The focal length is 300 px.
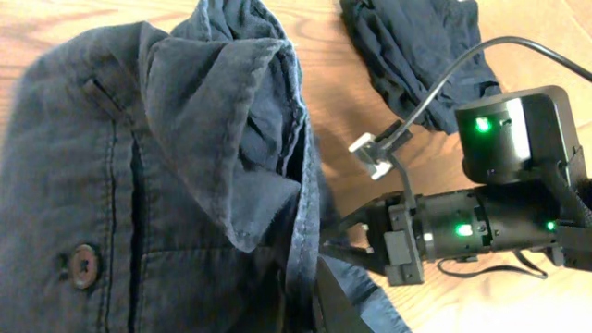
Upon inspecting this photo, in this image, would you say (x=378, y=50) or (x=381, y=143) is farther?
(x=378, y=50)

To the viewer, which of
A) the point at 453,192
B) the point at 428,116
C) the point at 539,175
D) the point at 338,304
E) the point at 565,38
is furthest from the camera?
the point at 565,38

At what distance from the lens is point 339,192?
364 millimetres

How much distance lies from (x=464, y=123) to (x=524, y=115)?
1.43 inches

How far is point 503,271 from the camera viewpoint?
0.437m

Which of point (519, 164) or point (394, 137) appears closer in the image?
point (519, 164)

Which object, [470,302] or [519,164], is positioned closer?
[519,164]

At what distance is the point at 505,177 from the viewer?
214mm

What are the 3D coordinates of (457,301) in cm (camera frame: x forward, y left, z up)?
(37.3, -19.9, -16.9)

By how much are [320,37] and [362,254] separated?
35.3cm

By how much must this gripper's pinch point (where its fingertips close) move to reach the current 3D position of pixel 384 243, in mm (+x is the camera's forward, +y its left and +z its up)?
(157, -73, -31)

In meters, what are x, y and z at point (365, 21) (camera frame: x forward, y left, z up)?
(0.475, -0.107, 0.230)

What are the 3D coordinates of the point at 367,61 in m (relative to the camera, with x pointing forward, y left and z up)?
(0.500, -0.115, 0.175)

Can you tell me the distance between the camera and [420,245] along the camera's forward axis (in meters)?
0.246

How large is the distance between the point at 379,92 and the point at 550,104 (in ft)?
1.004

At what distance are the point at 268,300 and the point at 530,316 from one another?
0.519 m

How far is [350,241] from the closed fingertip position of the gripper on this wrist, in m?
0.240

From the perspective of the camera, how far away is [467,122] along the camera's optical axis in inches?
8.75

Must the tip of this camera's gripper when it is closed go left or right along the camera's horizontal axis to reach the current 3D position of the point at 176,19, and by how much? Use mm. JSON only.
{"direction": "left", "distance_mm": 149}

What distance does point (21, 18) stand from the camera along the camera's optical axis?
0.930 ft

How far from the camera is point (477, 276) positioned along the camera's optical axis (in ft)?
1.337

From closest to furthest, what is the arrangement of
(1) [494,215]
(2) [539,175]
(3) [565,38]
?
(2) [539,175]
(1) [494,215]
(3) [565,38]

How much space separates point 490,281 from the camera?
415 mm

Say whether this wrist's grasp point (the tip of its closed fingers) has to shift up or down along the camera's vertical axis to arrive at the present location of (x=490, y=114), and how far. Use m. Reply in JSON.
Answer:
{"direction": "up", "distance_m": 0.070}

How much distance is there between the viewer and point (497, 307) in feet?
1.312

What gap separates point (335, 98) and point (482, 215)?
26.0 centimetres

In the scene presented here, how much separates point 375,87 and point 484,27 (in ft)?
1.488
